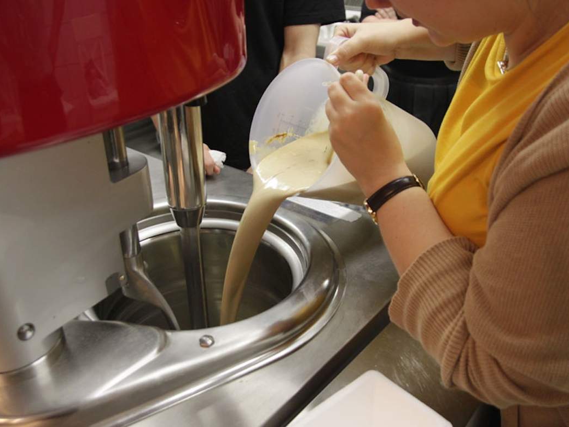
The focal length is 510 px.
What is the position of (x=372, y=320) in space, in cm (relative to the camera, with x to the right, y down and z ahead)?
(12, 15, 71)

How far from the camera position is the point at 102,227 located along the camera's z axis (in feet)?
1.74

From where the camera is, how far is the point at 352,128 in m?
0.66

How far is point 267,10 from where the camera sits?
5.32ft

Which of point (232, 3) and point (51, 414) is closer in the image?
point (232, 3)

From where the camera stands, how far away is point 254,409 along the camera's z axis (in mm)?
562

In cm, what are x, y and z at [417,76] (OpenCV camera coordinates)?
(53, -55, 202)

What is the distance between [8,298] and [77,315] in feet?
0.30

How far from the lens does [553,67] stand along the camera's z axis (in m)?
0.49

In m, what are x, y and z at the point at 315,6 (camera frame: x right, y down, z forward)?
(0.10, -0.67, 1.64)

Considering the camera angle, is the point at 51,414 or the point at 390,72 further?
the point at 390,72

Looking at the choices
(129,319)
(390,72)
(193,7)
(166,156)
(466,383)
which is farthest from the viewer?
(390,72)

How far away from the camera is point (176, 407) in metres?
0.56

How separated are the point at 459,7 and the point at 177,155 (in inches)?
13.5

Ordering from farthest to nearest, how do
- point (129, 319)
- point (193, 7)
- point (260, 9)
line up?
point (260, 9)
point (129, 319)
point (193, 7)

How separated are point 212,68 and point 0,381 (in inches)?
15.6

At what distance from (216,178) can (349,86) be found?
0.49 meters

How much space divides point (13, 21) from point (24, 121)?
6 centimetres

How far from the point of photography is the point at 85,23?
11.9 inches

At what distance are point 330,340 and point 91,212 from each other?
0.34 metres

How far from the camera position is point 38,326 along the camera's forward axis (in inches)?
20.1

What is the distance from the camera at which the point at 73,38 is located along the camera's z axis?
11.8 inches

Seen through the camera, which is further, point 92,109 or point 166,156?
point 166,156
